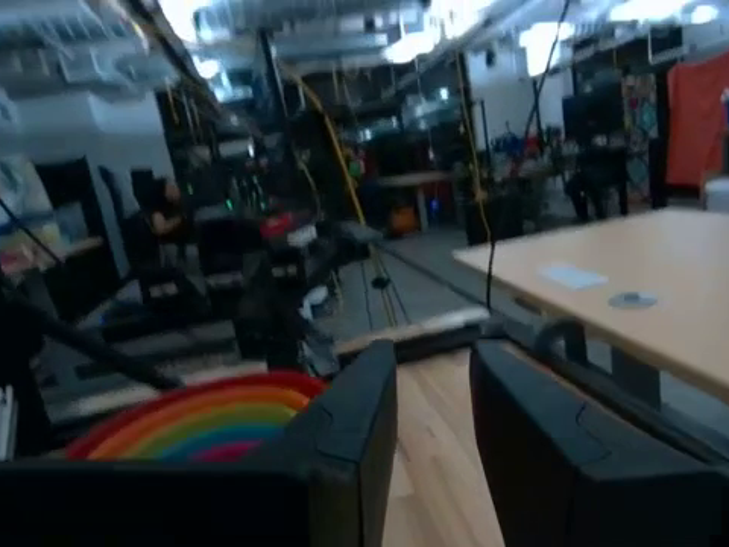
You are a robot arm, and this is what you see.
Operator: How far does the point at (511,230) lie from the point of view of this shot (m)? Number only.
Robot: 4.89
Operator: From this vantage point, how far off is the point at (542,123) (m)? Number only.
Robot: 5.12
Operator: Which is farther from the spot the photo was taken from, the point at (315,435) or the point at (500,52)?
Robot: point at (500,52)
